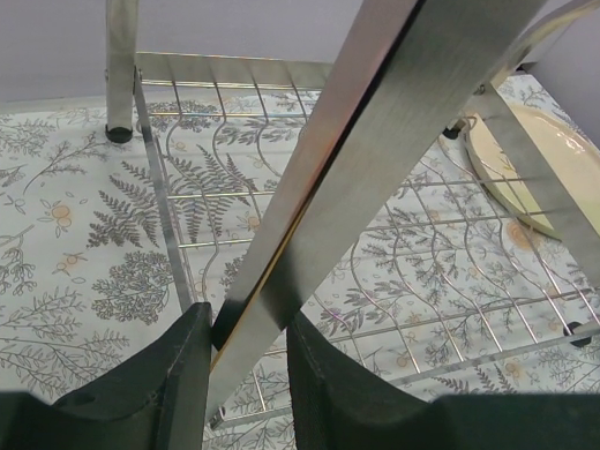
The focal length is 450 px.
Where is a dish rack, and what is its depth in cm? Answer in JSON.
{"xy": [370, 127], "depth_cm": 7.0}
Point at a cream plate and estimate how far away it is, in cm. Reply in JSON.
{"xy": [584, 171], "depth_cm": 55.6}
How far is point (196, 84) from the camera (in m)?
0.39
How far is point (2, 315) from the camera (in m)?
0.30
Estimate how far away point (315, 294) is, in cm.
36.9
